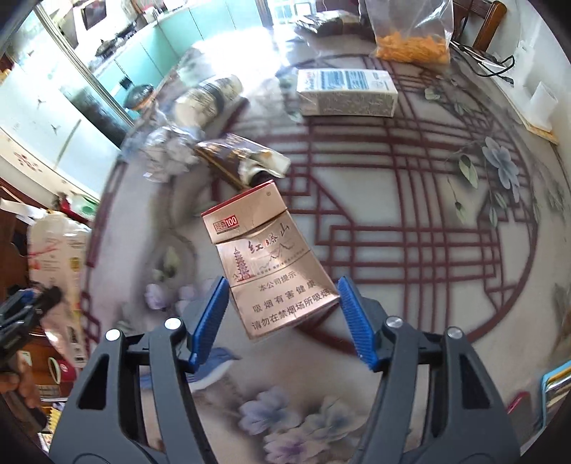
Would you say the point at (x=158, y=288) lies more than 3.3 inches from where the camera is? Answer yes or no.

yes

depth of the point at (x=455, y=183)
Measure in inches.

6.9 inches

please estimate depth for the point at (x=217, y=130)
Measure in inches.

10.2 inches

Work out how far the point at (x=133, y=175) is from the camera's viewpoint. Measure in inches.

10.6 inches

